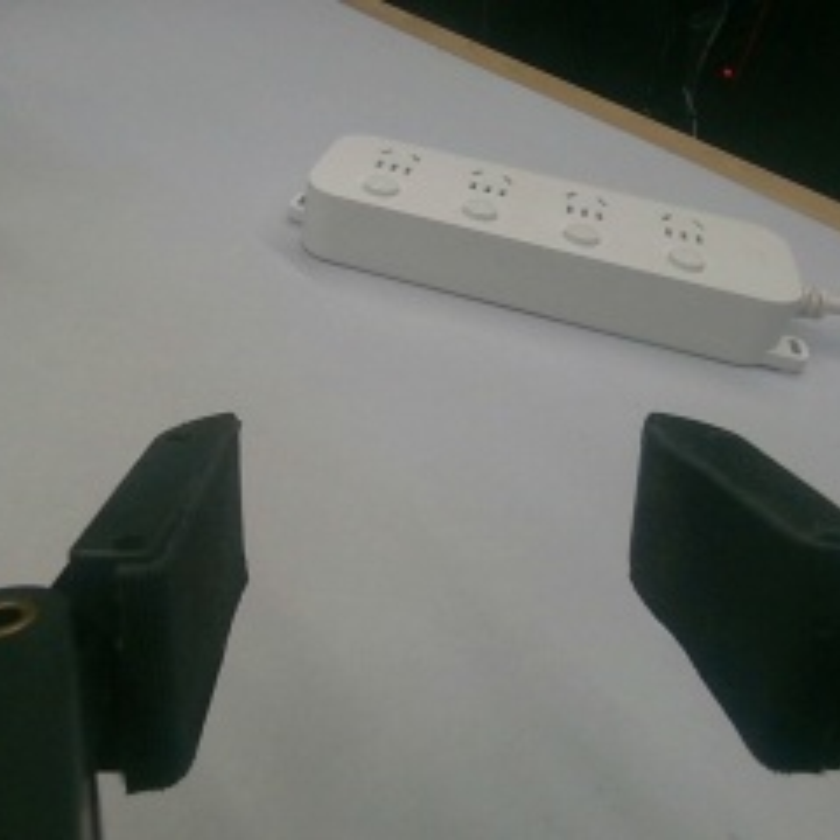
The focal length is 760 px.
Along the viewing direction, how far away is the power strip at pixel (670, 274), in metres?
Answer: ~0.289 m
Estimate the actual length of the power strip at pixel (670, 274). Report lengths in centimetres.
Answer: ~19.4 cm
